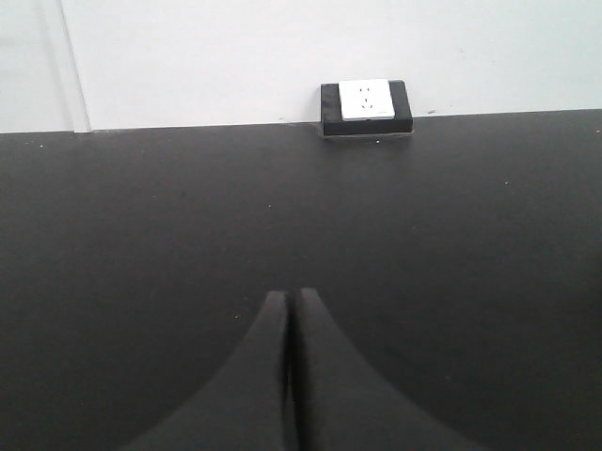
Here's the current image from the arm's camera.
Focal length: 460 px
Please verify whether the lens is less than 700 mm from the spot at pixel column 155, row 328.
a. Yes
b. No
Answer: a
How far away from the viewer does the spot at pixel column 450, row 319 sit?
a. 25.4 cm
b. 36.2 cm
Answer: b
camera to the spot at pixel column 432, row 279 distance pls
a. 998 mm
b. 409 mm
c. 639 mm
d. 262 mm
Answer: b
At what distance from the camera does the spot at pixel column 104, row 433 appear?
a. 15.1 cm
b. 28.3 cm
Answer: b
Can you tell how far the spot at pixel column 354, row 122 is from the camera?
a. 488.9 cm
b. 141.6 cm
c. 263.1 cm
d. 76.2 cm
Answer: d
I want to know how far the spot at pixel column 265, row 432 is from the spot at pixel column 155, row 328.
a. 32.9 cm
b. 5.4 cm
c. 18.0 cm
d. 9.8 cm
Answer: a
